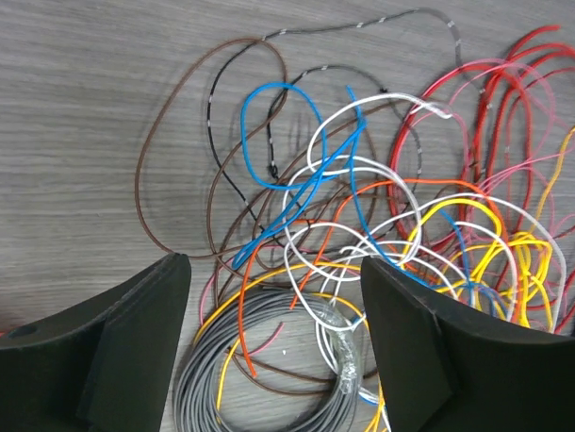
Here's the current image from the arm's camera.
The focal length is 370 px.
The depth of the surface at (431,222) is 10.5in.
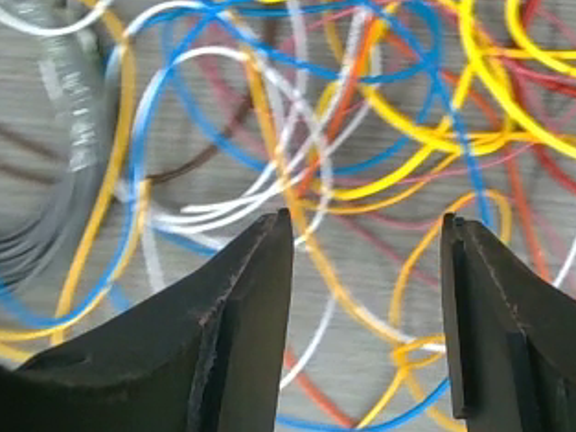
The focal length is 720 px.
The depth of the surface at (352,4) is 9.0in.
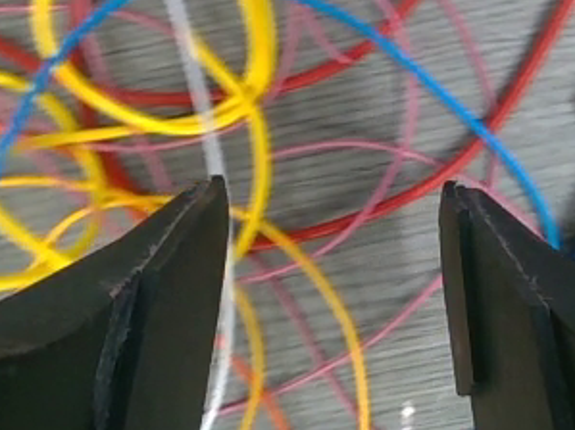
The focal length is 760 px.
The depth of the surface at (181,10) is 7.0in.
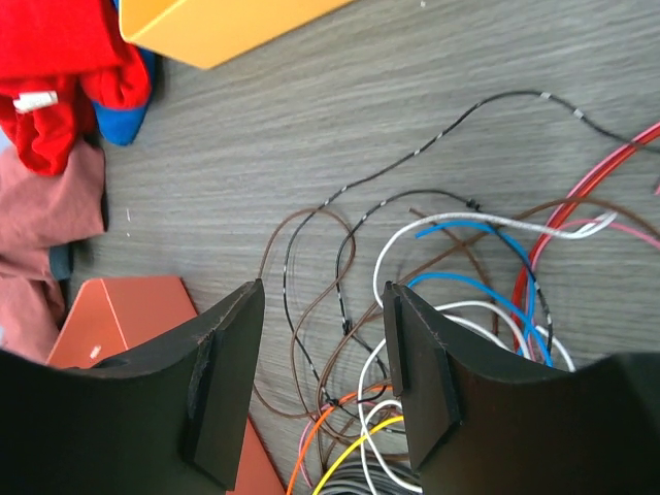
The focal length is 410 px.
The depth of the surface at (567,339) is 6.1in.
